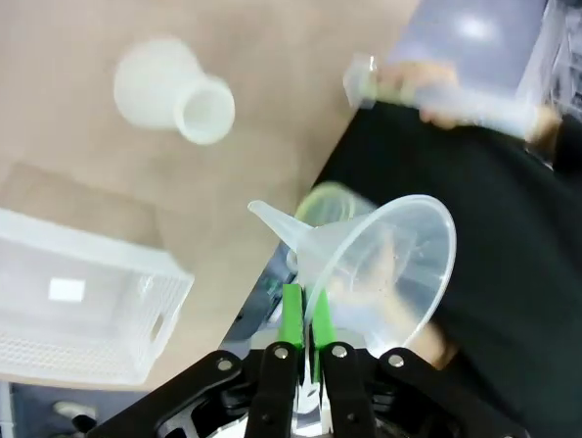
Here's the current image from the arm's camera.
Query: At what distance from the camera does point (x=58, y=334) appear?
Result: 43.1 centimeters
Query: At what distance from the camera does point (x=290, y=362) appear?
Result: 9.8 centimeters
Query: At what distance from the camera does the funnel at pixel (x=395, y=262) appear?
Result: 18.0 centimeters
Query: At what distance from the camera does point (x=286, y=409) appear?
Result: 7.9 centimeters
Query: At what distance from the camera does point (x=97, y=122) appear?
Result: 35.2 centimeters
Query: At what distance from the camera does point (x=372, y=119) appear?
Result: 55.6 centimeters
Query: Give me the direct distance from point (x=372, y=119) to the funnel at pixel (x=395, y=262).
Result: 42.8 centimeters
